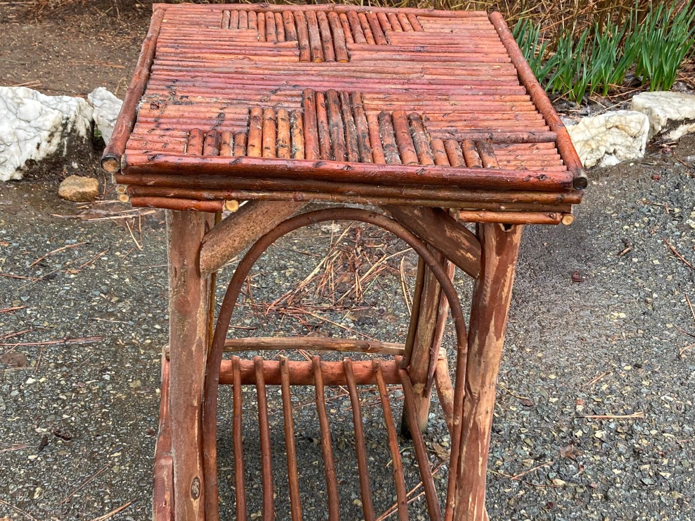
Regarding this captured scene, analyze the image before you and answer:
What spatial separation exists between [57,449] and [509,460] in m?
1.26

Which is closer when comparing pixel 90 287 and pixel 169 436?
pixel 169 436

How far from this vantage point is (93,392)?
2574 millimetres

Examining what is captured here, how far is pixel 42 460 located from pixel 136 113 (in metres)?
1.23

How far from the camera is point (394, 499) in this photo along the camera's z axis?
7.67 ft

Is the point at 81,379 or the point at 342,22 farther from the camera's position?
the point at 81,379

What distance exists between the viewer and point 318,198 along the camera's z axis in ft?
4.78

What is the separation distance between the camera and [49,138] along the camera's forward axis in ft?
11.5

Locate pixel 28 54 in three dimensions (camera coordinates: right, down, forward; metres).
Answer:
(-1.58, -1.02, 4.39)

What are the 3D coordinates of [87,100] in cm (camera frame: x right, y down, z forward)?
(-109, -67, 369)

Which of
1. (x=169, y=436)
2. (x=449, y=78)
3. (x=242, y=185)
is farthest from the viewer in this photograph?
(x=169, y=436)

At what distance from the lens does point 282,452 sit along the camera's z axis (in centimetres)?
246

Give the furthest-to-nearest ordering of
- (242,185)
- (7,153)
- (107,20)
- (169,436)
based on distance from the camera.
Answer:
(107,20)
(7,153)
(169,436)
(242,185)

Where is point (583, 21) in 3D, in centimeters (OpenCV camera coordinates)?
(120, -121, 448)

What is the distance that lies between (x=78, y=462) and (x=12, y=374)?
0.44m

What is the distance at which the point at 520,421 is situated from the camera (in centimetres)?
258

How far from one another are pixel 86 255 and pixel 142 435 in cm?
96

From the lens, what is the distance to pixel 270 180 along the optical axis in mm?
1401

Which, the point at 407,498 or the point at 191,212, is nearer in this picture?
the point at 191,212

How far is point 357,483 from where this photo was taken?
7.77 ft

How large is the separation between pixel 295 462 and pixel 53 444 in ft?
2.42

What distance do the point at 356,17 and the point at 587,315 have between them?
59.2 inches

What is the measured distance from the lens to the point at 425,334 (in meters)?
2.38
